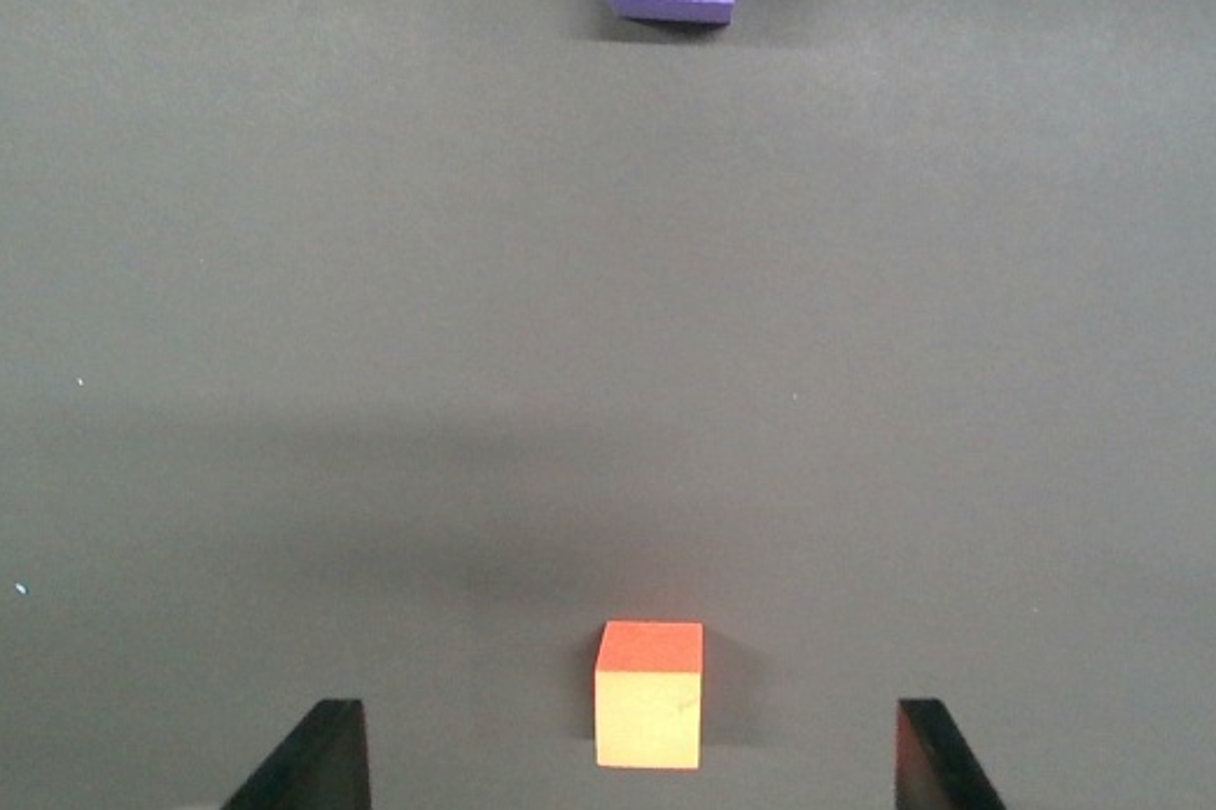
physical length of the orange block: 8.4 cm
width (the orange block): 6.0 cm
